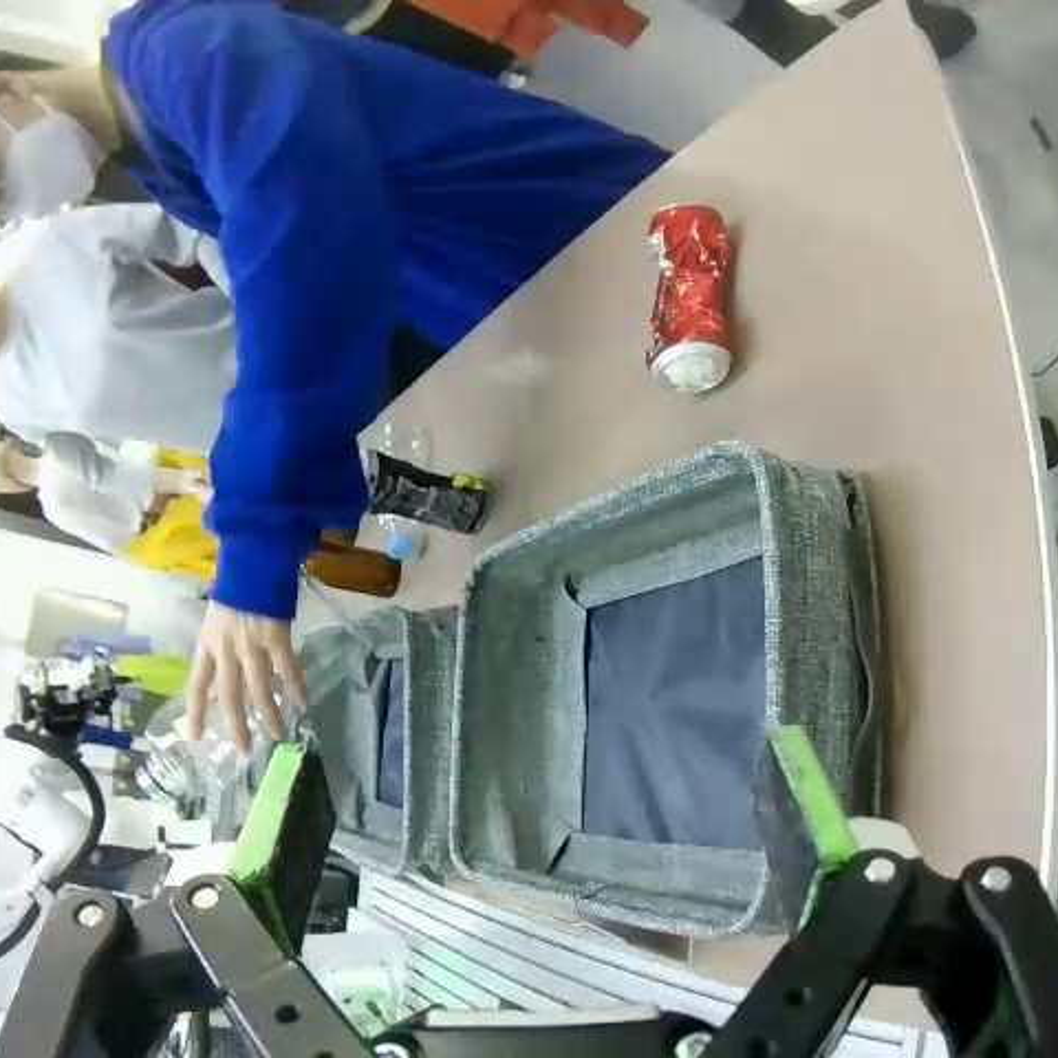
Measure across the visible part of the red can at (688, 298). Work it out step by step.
Physical size ≈ 4.6 cm
Opposite edges: (655, 298), (726, 298)
Size in the image = 726 - 655 = 71 px
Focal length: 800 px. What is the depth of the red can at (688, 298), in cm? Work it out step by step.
Distance from the camera = focal length × physical size / size in the image = 800 × 4.6 / 71 = 51.8 cm
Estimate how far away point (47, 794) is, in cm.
100.2
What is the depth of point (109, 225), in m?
1.012
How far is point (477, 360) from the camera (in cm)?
86.2
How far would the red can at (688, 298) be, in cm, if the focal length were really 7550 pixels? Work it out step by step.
Distance from the camera = focal length × physical size / size in the image = 7550 × 4.6 / 71 = 489.2 cm
